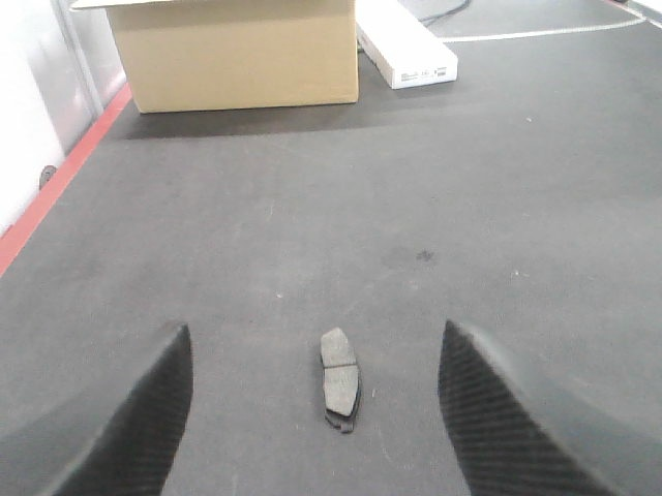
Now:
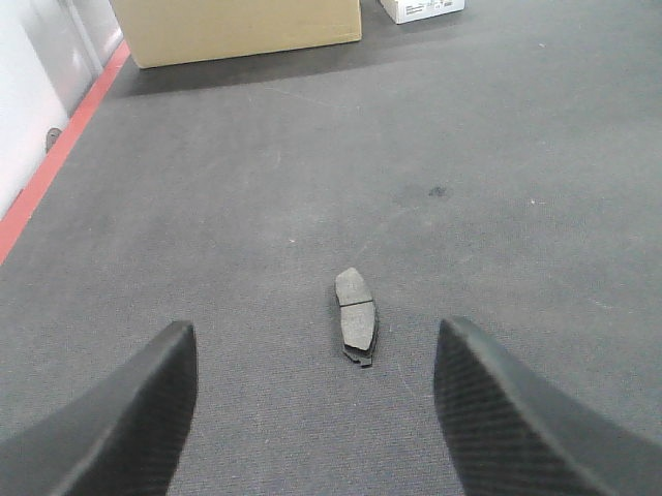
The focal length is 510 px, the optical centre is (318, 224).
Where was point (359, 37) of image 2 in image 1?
[356, 99]
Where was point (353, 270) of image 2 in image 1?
[338, 330]
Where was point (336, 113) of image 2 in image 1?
[330, 170]
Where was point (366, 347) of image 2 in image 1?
[348, 413]
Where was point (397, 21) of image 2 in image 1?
[393, 86]
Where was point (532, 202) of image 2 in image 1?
[516, 272]
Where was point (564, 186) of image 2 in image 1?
[546, 259]
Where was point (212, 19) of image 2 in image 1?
[215, 72]
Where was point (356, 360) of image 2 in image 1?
[337, 425]
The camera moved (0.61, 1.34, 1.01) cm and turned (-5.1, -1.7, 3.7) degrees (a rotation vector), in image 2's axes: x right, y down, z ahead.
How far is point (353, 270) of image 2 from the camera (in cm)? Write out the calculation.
Match in image 1: (338, 330)
Lens distortion: small
With the camera's turn undone = (338, 330) rotated by (5.1, 1.7, -3.7) degrees = (358, 282)
Parallax in y = 282 − 270 = 12 px
Pixels from centre = 282 − 224 = 58 px
Depth = (focal length × move down − pixels from centre × move ahead) / parallax = (510 × 1.34 − 58 × 1.01) / 12 = (683.4 − 58.58) / 12 = 624.82 / 12 = 52.1 cm
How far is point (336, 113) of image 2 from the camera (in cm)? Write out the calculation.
Match in image 1: (330, 170)
Lens distortion: small
With the camera's turn undone = (330, 170) rotated by (5.1, 1.7, -3.7) degrees = (340, 122)
Parallax in y = 122 − 113 = 9 px, too small to triangulate
Depth ≈ 80.0 cm
